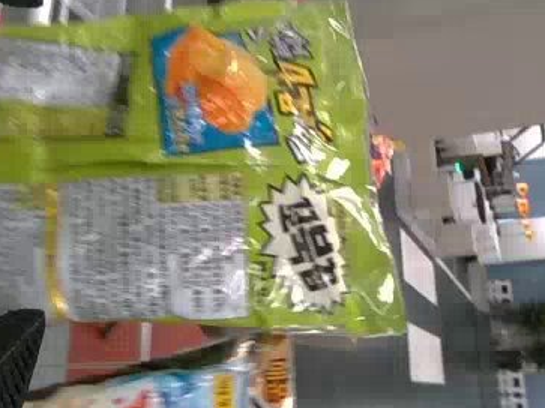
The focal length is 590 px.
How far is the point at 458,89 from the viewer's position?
175.5 centimetres

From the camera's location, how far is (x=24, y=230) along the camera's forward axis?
23.4 centimetres

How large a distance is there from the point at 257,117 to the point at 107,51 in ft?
0.249

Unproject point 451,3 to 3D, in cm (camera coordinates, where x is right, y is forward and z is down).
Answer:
(45.0, 144.8, -50.6)

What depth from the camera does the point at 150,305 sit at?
0.234 m

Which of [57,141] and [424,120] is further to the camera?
[424,120]

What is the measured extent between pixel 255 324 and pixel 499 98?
68.65 inches

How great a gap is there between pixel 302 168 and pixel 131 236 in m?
0.075

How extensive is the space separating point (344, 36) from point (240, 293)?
138mm

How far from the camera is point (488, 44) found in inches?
61.10

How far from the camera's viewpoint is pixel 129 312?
0.775ft

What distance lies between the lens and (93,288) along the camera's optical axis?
234 mm

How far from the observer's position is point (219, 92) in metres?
0.255

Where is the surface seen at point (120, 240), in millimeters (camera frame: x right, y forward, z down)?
(-59, 235, 14)

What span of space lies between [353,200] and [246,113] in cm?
5.9

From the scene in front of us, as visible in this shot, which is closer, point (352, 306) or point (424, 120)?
point (352, 306)

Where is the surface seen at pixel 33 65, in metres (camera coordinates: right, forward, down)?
(-0.105, 0.256, -0.061)

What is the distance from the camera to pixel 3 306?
0.772ft

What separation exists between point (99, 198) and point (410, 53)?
149.5 cm

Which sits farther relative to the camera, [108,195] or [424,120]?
[424,120]

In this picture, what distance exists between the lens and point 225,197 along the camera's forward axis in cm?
24.1
